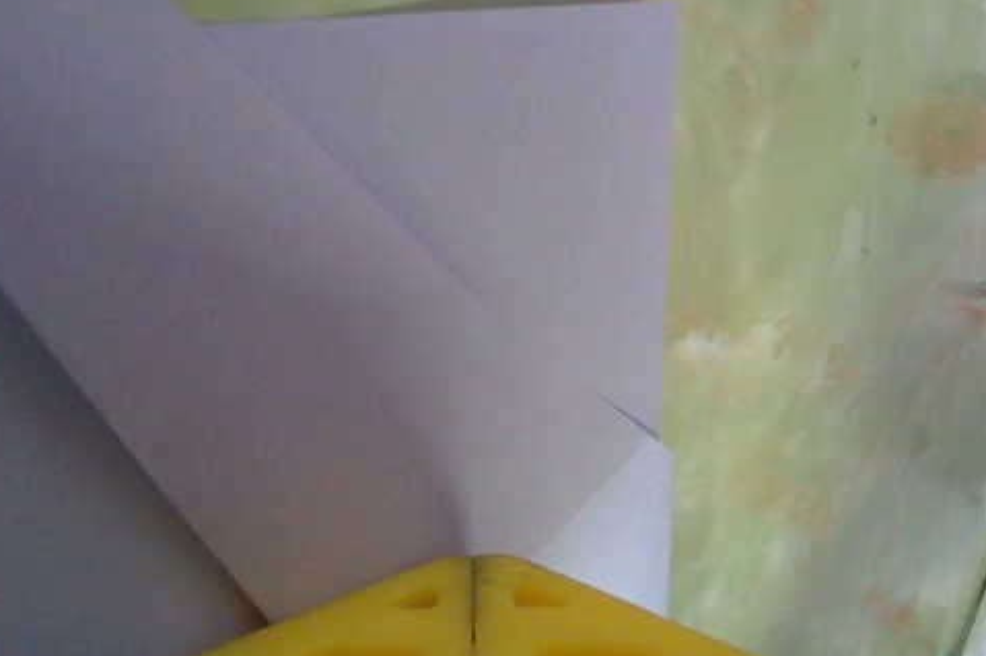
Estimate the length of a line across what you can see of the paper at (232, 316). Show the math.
Real span: about 2.9 cm
Edges: (122, 437), (355, 182)
Span in pixels = sqrt((355 - 122)^2 + (437 - 182)^2) = 345 px
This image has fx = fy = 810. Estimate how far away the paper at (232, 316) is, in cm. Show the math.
Distance = focal length * real span / span in pixels = 810 * 2.9 / 345 = 6.8 cm
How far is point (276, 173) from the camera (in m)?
0.068
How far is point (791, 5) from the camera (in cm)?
12.7
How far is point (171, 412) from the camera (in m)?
0.065
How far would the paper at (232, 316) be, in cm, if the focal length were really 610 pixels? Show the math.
Distance = focal length * real span / span in pixels = 610 * 2.9 / 345 = 5.1 cm
